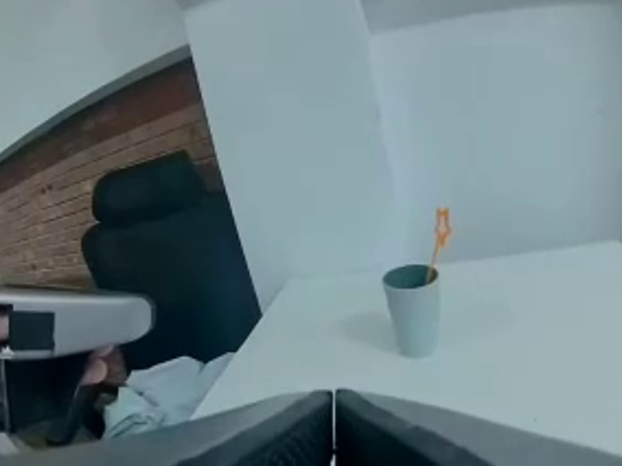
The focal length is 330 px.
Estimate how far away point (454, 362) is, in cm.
42.7
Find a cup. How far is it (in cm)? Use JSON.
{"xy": [415, 298], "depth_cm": 41.5}
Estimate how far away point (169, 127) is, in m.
0.990
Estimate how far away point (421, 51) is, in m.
0.757
